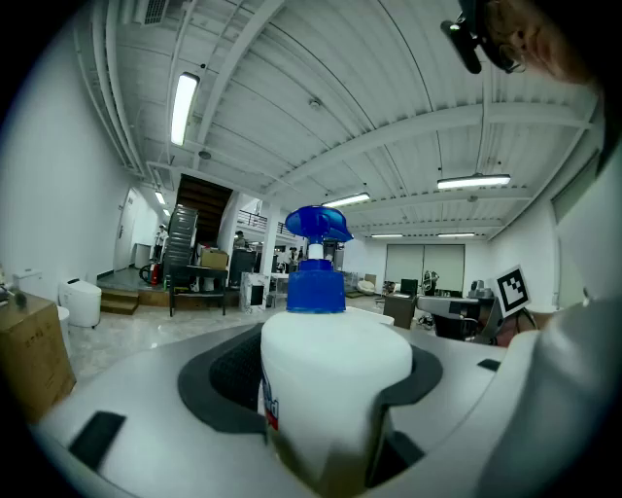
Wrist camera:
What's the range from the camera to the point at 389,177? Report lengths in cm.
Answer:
249 cm
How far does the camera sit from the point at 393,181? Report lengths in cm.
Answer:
258 cm
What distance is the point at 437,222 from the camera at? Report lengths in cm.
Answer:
391 cm
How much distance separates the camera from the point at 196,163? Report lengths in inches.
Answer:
84 in
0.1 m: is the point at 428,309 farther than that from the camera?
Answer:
yes
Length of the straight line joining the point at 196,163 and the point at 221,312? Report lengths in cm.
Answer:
294 cm
